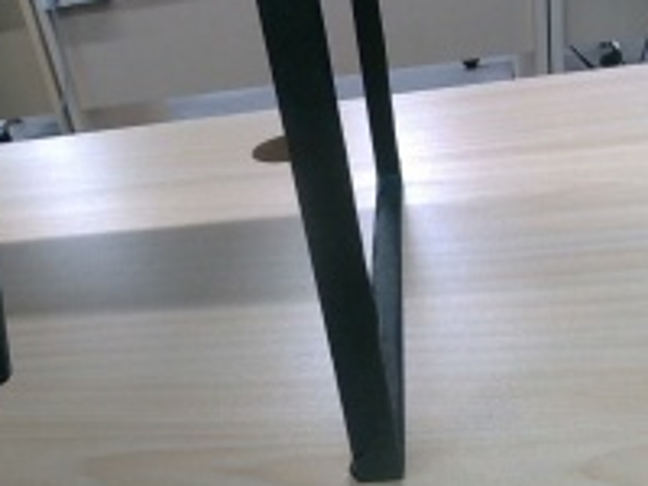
(1) What is the direct line distance between the point at (89, 82) and the point at (400, 56)?
A: 4.0 ft
B: 1.1 ft
C: 1.7 ft
D: 2.6 ft
Solution: D
(2) Tell me how far it is between the point at (393, 4) and the point at (147, 8).
A: 1.0 ft
B: 1.9 ft
Solution: B
(3) How far back from the lens is the point at (111, 46)?
A: 5.6 ft
B: 12.2 ft
Solution: A
